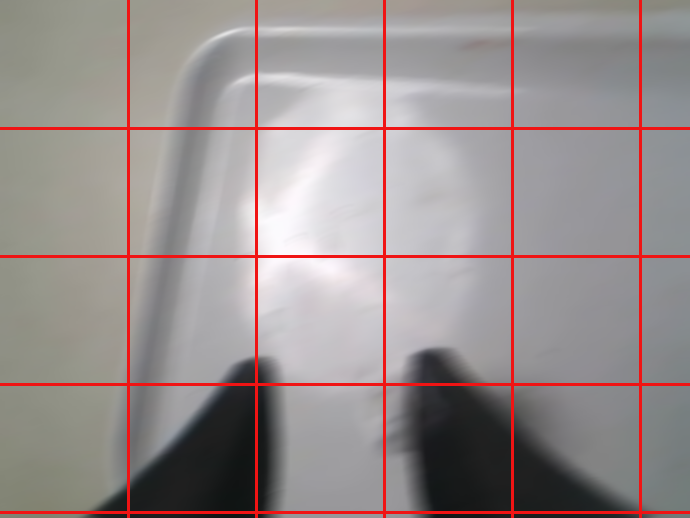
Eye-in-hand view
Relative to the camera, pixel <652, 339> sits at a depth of 0.161 m.
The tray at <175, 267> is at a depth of 0.267 m.
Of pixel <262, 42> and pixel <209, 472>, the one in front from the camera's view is pixel <209, 472>.
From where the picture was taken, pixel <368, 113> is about 0.214 m away.
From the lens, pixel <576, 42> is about 0.170 m away.
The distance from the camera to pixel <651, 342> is 0.161 m.
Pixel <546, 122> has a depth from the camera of 0.178 m.
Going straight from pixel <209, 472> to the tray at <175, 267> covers 0.193 m.
